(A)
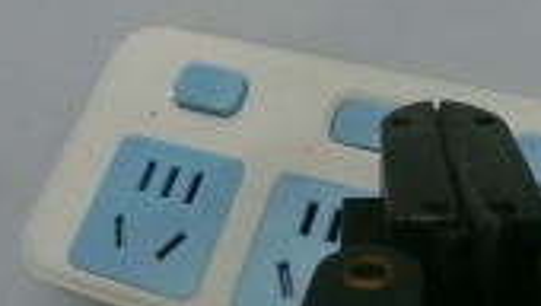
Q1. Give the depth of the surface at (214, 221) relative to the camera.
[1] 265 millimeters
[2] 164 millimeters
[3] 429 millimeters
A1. [2] 164 millimeters

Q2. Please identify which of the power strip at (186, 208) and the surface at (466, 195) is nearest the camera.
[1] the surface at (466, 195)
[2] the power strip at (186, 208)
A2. [1] the surface at (466, 195)

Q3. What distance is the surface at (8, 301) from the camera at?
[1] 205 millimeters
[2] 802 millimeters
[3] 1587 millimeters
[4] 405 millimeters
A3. [1] 205 millimeters

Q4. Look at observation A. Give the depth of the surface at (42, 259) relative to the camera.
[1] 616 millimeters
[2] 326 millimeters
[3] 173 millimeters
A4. [3] 173 millimeters

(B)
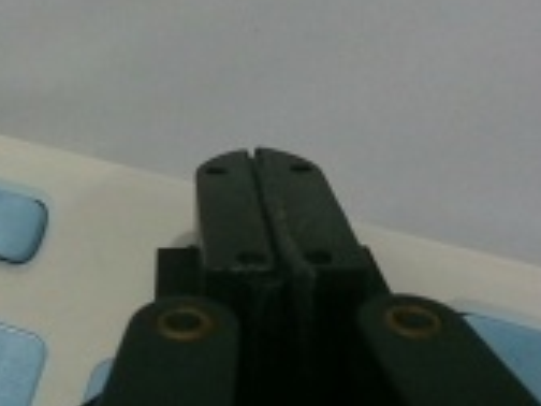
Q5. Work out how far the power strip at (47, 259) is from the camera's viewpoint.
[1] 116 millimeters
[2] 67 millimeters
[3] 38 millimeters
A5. [1] 116 millimeters

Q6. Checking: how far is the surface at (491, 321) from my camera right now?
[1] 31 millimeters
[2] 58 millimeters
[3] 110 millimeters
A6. [3] 110 millimeters

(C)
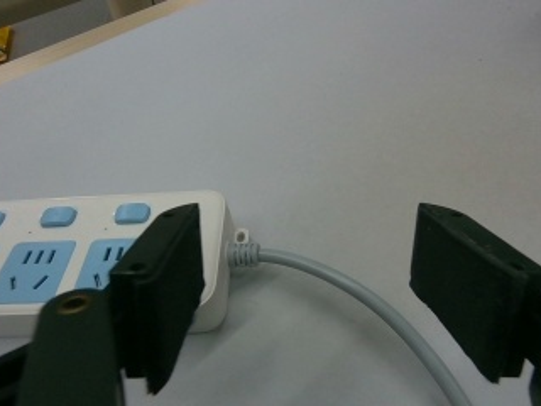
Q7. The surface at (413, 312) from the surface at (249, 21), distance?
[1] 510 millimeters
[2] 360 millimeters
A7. [2] 360 millimeters

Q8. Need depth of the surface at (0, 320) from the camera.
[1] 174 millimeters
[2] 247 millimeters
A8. [1] 174 millimeters

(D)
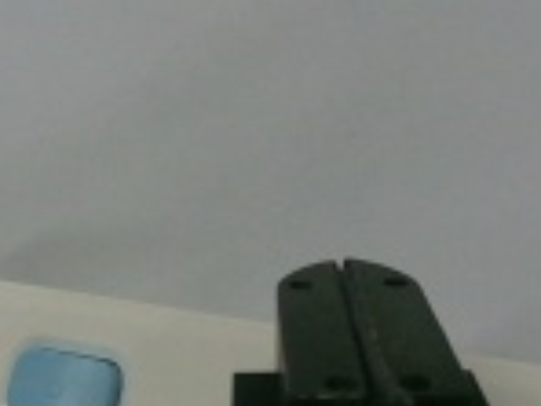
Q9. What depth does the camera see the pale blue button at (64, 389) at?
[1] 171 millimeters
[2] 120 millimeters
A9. [2] 120 millimeters

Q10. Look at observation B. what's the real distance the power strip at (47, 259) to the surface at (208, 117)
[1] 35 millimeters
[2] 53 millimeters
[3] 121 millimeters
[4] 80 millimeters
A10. [2] 53 millimeters

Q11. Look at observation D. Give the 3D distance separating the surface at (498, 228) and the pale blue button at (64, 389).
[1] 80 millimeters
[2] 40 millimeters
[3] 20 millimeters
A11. [1] 80 millimeters

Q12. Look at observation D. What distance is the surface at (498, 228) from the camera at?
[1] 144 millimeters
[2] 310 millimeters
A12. [1] 144 millimeters

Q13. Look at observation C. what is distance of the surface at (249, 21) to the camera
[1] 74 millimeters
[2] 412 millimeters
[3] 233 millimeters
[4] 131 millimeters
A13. [2] 412 millimeters

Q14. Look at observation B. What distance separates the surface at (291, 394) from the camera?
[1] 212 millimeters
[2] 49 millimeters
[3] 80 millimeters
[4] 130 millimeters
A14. [3] 80 millimeters

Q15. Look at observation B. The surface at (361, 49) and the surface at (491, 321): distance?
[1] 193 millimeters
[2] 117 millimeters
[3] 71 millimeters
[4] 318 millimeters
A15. [3] 71 millimeters

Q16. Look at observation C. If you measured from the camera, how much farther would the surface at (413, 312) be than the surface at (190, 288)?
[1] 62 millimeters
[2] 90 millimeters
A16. [2] 90 millimeters

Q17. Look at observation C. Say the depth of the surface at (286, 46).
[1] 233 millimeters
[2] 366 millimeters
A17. [2] 366 millimeters

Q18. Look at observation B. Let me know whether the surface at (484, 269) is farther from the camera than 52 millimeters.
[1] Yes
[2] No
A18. [1] Yes

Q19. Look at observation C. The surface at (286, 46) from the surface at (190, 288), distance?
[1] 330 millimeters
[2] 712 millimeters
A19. [1] 330 millimeters

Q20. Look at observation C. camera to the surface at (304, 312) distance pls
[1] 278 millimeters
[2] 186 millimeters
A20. [2] 186 millimeters

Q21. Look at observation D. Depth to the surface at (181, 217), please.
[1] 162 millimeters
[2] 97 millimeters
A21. [1] 162 millimeters

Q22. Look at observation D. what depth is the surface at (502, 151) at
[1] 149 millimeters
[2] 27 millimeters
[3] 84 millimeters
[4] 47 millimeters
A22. [1] 149 millimeters

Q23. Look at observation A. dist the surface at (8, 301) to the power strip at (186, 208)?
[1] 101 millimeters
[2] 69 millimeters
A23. [2] 69 millimeters

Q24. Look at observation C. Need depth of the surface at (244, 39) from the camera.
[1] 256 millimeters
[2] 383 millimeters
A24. [2] 383 millimeters

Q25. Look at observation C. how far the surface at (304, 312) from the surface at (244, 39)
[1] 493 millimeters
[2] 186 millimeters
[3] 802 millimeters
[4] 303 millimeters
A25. [4] 303 millimeters

